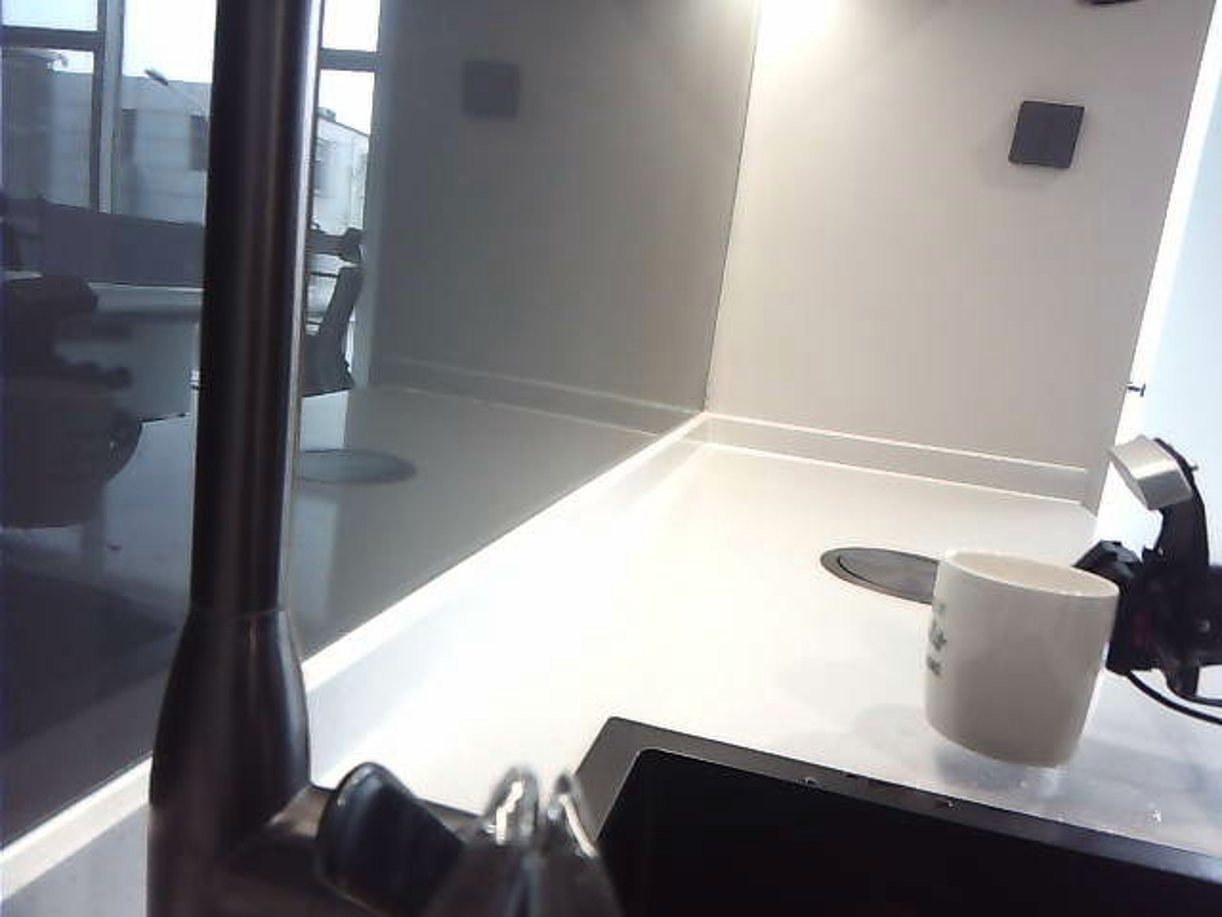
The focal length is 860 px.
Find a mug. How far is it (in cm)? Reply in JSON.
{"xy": [1020, 629], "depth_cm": 43.9}
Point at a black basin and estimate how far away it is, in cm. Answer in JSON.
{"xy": [715, 830], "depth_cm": 45.2}
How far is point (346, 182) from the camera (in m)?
0.405
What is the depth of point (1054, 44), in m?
1.185
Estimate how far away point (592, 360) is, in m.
0.808
